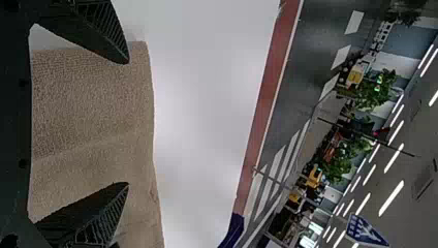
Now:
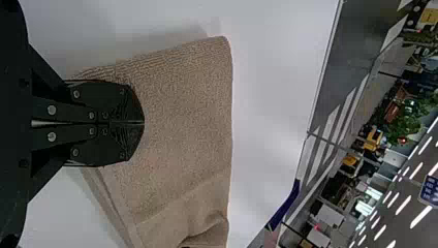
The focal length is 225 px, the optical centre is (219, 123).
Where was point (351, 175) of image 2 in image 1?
[295, 210]
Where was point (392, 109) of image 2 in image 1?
[329, 150]
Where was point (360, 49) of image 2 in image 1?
[302, 97]
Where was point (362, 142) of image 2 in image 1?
[305, 179]
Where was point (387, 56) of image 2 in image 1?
[325, 105]
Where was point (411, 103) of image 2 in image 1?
[344, 146]
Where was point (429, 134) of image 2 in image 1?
[358, 174]
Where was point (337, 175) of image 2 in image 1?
[283, 210]
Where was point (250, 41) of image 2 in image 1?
[183, 128]
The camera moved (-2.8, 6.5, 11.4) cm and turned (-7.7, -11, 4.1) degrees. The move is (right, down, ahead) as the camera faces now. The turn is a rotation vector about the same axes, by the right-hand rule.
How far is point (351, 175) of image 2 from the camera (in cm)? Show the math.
In image 1: (295, 210)
Lens distortion: small
With the camera's turn undone = (295, 210) rotated by (7.7, 11, -4.1) degrees = (348, 175)
Parallax in x = 348 - 351 = -3 px, too small to triangulate
Depth by eye ≈ 769.4 cm
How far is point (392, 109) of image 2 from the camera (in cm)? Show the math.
In image 1: (329, 150)
Lens distortion: small
With the camera's turn undone = (329, 150) rotated by (7.7, 11, -4.1) degrees = (389, 110)
Parallax in x = 389 - 392 = -3 px, too small to triangulate
Depth by eye ≈ 858.0 cm
